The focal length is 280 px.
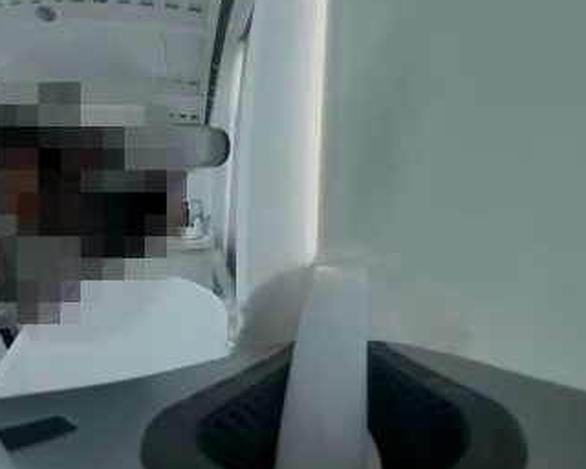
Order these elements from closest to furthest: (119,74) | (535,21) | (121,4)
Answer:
(535,21), (121,4), (119,74)

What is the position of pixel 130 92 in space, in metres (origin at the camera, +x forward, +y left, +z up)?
(3.432, 2.324, 1.893)

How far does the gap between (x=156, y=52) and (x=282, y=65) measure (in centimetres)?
294.6

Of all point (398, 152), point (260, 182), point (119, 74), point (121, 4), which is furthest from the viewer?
point (119, 74)

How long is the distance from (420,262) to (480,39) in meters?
0.298

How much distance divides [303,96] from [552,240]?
62.1cm

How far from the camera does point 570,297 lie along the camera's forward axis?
0.163 m

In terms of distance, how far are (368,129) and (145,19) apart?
263.5 centimetres

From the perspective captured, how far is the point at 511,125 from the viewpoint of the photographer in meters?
0.208

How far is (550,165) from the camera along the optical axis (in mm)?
175

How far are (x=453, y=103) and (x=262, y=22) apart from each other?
2.060 feet

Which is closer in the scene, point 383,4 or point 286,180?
point 383,4

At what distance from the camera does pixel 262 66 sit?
0.624m

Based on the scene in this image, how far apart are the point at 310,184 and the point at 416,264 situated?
0.372m

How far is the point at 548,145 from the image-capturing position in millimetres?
174

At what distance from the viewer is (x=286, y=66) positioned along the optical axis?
630mm

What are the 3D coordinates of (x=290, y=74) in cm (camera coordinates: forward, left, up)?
(63.3, 1.8, 39.8)

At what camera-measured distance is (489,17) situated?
208 mm

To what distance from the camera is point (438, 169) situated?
315mm

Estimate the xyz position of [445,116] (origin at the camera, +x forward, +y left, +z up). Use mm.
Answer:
(294, -189, 147)

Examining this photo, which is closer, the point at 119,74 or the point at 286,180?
the point at 286,180

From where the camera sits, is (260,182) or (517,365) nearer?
(517,365)

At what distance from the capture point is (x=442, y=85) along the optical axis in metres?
0.295
